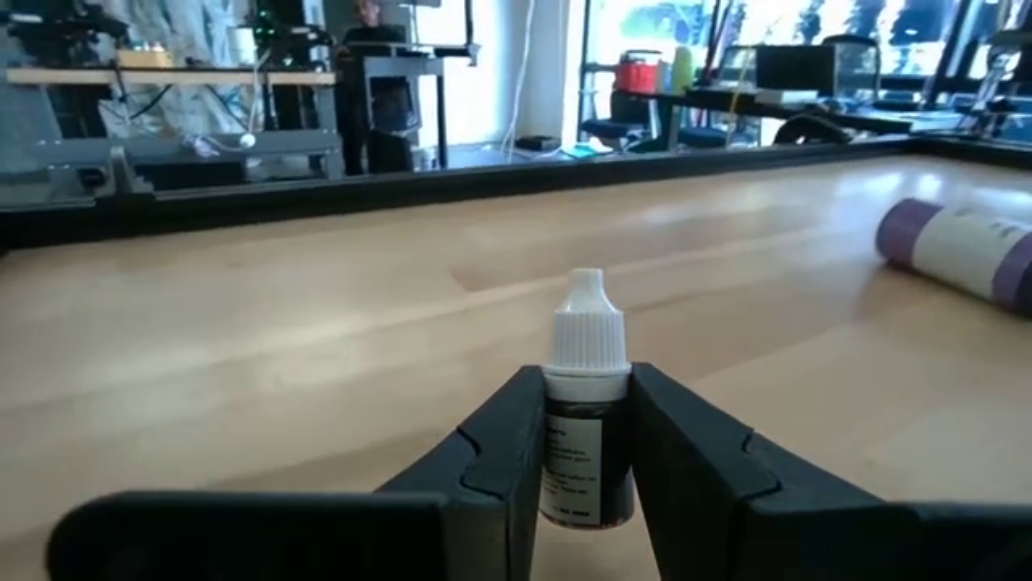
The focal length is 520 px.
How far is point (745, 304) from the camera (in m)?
0.226
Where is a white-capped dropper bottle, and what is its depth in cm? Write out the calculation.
Position in the image: (584, 405)
Endpoints: (586, 270), (586, 528)
Apparent size = 528 - 270 = 258 px
True size: about 4.8 cm
Depth = focal length * true size / apparent size = 520 * 4.8 / 258 = 9.7 cm
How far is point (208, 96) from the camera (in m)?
3.202
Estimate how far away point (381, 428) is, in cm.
14.3
